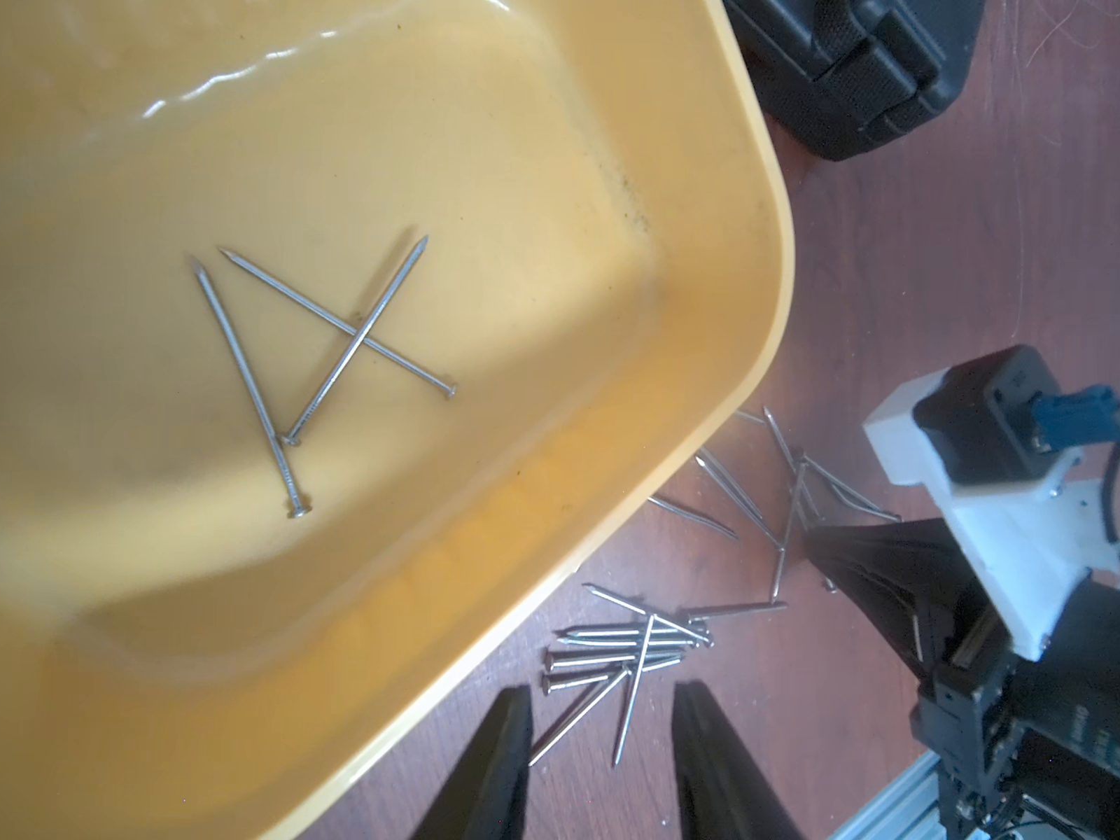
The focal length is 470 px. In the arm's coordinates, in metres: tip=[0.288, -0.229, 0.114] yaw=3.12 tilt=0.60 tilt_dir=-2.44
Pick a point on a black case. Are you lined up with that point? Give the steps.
Black case: pixel (857, 68)
Where the gripper would land if lowered vertically: (489, 553)
Offset right in the picture ≈ 0.130 m
Offset up in the picture ≈ 0.171 m
Picture right, in the arm's axes = (cos(yaw), sin(yaw)) = (cos(3.12), sin(3.12)) = (-1.000, 0.022)
Picture up, in the arm's axes = (-sin(yaw), cos(yaw)) = (-0.022, -1.000)
Move = offset right × picture right + offset up × picture up = 0.130 × (-1.000, 0.022) + 0.171 × (-0.022, -1.000) = (-0.134, -0.168) m
New position = tip + move = (0.288, -0.229) + (-0.134, -0.168) = (0.154, -0.397) m
Distance to move = √((-0.134)² + (-0.168)²) = 0.215 m
Lined up (within 0.02 m)? 0.215 ≥ 0.02, so no
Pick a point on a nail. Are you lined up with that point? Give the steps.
Nail: pixel (358, 339)
Where the gripper would land if lowered vertically: (489, 553)
Offset right in the picture ≈ -0.042 m
Offset up in the picture ≈ 0.074 m
Picture right, in the arm's axes = (cos(yaw), sin(yaw)) = (cos(3.12), sin(3.12)) = (-1.000, 0.022)
Picture up, in the arm's axes = (-sin(yaw), cos(yaw)) = (-0.022, -1.000)
Move = offset right × picture right + offset up × picture up = -0.042 × (-1.000, 0.022) + 0.074 × (-0.022, -1.000) = (0.040, -0.075) m
New position = tip + move = (0.288, -0.229) + (0.040, -0.075) = (0.328, -0.304) m
Distance to move = √(0.040² + (-0.075)²) = 0.085 m
Lined up (within 0.02 m)? 0.085 ≥ 0.02, so no
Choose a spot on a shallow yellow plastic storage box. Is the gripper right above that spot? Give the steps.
Shallow yellow plastic storage box: pixel (194, 652)
Where the gripper would land if lowered vertically: (489, 553)
Offset right in the picture ≈ -0.090 m
Offset up in the picture ≈ -0.015 m
Picture right, in the arm's axes = (cos(yaw), sin(yaw)) = (cos(3.12), sin(3.12)) = (-1.000, 0.022)
Picture up, in the arm's axes = (-sin(yaw), cos(yaw)) = (-0.022, -1.000)
Move = offset right × picture right + offset up × picture up = -0.090 × (-1.000, 0.022) + (-0.015) × (-0.022, -1.000) = (0.090, 0.013) m
New position = tip + move = (0.288, -0.229) + (0.090, 0.013) = (0.378, -0.216) m
Distance to move = √(0.090² + 0.013²) = 0.091 m
Lined up (within 0.02 m)? 0.091 ≥ 0.02, so no
